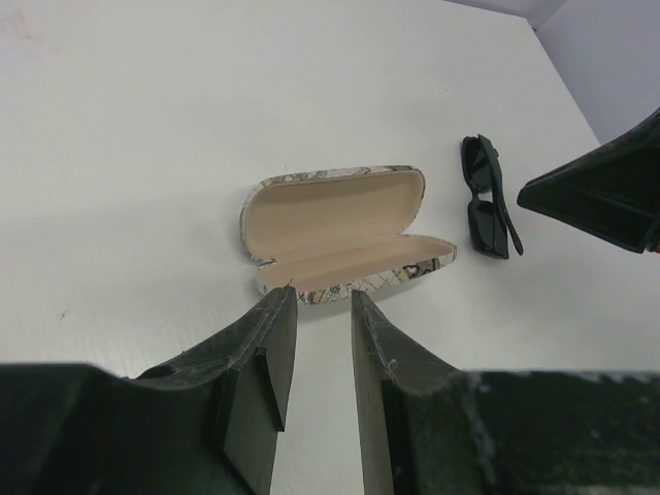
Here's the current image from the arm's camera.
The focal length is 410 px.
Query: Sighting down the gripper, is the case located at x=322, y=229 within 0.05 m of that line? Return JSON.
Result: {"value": false}
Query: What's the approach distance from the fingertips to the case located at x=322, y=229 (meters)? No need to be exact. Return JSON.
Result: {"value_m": 0.12}
